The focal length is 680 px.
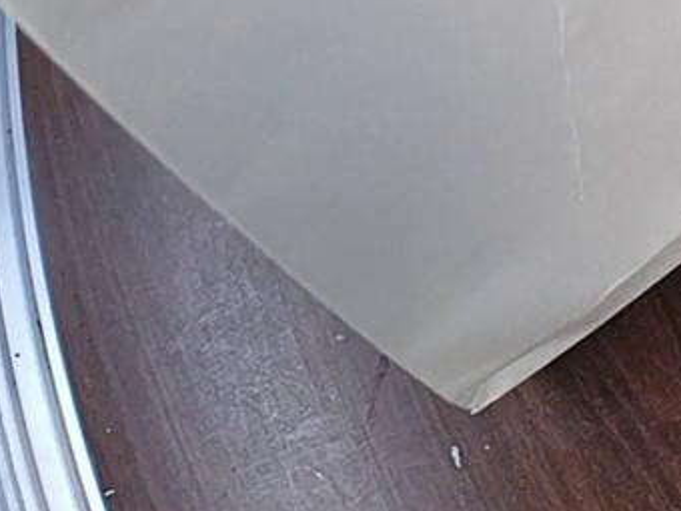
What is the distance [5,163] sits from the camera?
422mm

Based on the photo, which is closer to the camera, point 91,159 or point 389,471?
point 389,471

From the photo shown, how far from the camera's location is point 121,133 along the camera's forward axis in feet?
1.294

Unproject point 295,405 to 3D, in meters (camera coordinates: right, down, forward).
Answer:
(-0.022, 0.070, 0.315)

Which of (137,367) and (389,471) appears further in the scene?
(137,367)

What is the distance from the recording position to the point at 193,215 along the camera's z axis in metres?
0.361

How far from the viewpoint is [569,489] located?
26.7cm

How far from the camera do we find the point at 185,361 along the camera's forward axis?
340mm

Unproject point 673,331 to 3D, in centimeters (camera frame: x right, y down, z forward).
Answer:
(14.4, 3.4, 26.9)

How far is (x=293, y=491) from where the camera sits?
12.01 inches

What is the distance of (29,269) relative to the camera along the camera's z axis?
0.390 metres

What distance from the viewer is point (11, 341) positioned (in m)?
0.380

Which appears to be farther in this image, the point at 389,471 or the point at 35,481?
the point at 35,481

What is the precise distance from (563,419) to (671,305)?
0.069m

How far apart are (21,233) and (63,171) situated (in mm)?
47

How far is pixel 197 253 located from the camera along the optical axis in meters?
0.354

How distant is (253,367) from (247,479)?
0.054 metres

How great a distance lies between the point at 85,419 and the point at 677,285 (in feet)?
1.014

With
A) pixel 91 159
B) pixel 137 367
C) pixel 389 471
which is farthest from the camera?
pixel 91 159

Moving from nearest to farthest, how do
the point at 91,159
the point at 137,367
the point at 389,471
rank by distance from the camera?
1. the point at 389,471
2. the point at 137,367
3. the point at 91,159

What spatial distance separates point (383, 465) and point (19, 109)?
340 millimetres

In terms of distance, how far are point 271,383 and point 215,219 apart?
0.092 m

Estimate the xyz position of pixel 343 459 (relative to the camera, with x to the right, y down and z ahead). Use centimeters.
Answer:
(0.0, 9.3, 30.2)
